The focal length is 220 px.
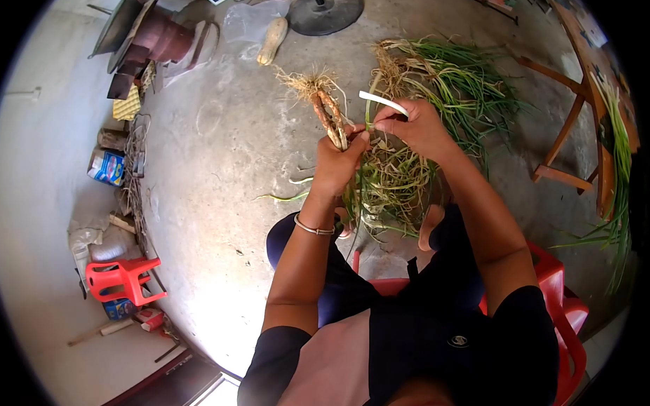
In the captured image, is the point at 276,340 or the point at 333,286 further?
the point at 333,286

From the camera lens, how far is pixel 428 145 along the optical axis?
255mm

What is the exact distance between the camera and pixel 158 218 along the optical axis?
1.228 meters

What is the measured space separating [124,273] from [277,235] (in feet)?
5.660

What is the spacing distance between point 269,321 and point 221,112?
105.5 centimetres

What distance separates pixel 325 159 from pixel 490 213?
245mm

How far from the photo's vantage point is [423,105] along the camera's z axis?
0.805ft

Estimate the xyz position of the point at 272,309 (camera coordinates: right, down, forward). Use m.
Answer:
(-0.088, 0.179, 0.323)

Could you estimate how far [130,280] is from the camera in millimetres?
1008

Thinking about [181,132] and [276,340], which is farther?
[181,132]

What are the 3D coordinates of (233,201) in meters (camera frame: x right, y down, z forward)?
(-0.452, -0.006, 1.002)

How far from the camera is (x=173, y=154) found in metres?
1.139

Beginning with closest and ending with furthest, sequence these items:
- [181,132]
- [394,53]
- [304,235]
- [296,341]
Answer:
1. [296,341]
2. [304,235]
3. [394,53]
4. [181,132]

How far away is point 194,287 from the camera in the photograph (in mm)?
1180

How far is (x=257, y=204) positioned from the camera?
95.0cm

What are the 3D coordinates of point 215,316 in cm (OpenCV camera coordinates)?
(-73.4, 77.4, 117.9)

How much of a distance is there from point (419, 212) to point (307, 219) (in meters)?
0.581

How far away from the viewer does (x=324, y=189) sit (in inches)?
11.71

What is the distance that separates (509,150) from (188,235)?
68.71 inches

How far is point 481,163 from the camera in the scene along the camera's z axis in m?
0.664

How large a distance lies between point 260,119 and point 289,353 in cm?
93.8

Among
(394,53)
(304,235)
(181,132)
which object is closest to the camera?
(304,235)

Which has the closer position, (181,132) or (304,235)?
(304,235)
